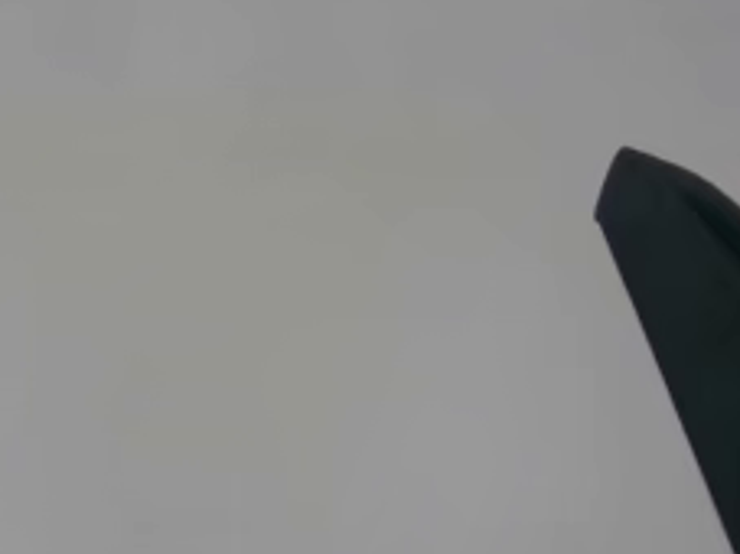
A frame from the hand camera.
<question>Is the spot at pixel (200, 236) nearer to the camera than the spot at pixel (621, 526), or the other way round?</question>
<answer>the spot at pixel (621, 526)</answer>
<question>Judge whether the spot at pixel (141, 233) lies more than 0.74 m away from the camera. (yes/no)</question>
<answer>no</answer>
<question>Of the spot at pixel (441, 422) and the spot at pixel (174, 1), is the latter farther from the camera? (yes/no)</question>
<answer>yes</answer>
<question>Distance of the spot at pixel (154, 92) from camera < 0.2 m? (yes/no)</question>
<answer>no</answer>
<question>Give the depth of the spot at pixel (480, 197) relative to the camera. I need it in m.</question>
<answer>0.354 m</answer>
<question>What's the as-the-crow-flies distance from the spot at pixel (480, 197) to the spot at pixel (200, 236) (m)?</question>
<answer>0.092 m</answer>
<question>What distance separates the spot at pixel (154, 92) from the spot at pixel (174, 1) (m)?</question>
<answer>0.064 m</answer>
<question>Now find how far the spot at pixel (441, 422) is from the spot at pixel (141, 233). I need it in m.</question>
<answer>0.105 m</answer>
